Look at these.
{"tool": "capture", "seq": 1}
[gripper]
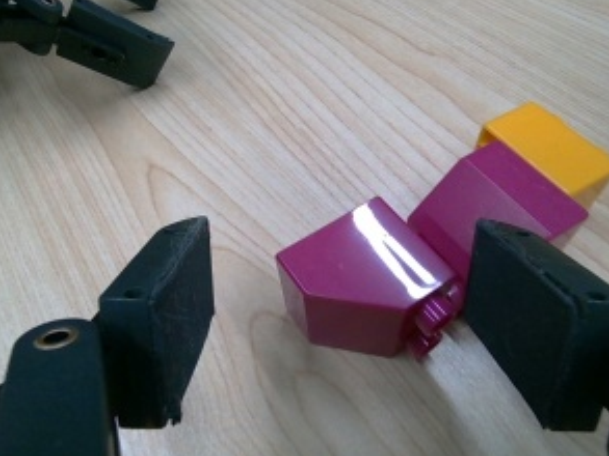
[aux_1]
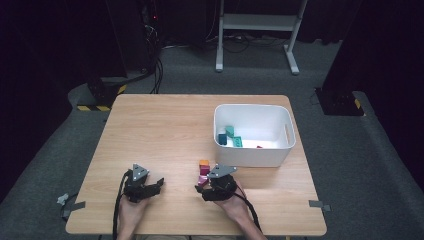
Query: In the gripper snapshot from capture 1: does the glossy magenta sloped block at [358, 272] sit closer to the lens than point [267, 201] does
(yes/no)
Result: Yes
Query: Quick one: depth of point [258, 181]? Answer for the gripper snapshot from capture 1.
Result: 16.4 cm
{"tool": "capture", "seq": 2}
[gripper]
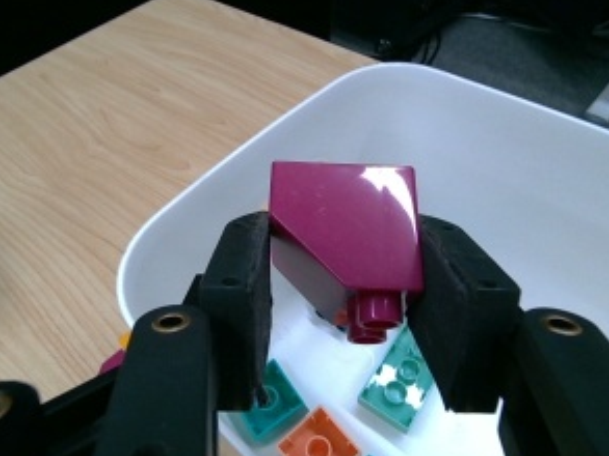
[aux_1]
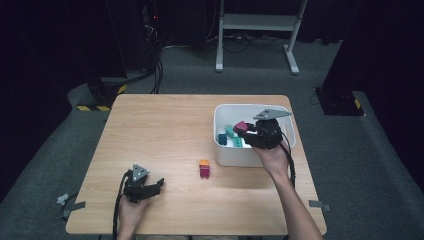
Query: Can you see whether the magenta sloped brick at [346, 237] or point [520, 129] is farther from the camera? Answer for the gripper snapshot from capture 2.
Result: Point [520, 129]
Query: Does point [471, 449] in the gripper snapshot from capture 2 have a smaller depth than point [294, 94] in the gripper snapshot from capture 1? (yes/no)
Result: No
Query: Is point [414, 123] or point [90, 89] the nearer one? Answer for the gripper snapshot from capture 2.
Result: Point [414, 123]
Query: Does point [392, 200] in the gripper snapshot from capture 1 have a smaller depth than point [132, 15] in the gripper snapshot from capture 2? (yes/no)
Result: Yes
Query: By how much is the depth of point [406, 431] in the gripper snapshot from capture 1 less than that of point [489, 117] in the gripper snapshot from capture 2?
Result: 10.0 cm
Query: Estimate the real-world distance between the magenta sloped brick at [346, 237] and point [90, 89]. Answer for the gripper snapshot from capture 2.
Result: 48.7 cm
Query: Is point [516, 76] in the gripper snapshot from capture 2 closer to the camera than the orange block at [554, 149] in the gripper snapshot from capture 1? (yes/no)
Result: No
